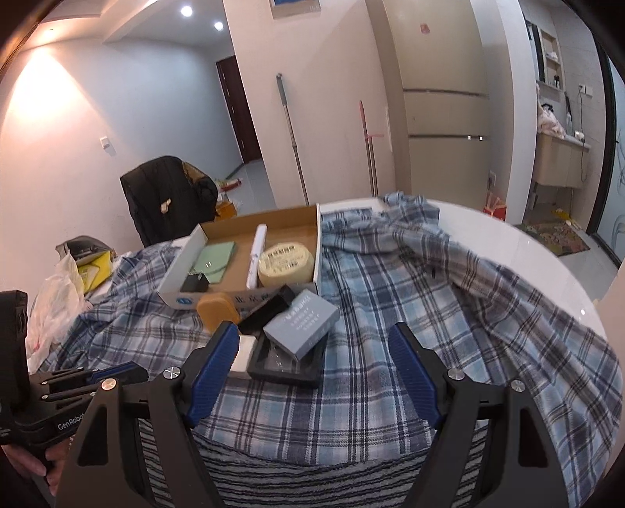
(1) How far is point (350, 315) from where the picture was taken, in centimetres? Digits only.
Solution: 26.3
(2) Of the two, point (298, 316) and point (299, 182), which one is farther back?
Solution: point (299, 182)
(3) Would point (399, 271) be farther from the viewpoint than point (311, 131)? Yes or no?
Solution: No.
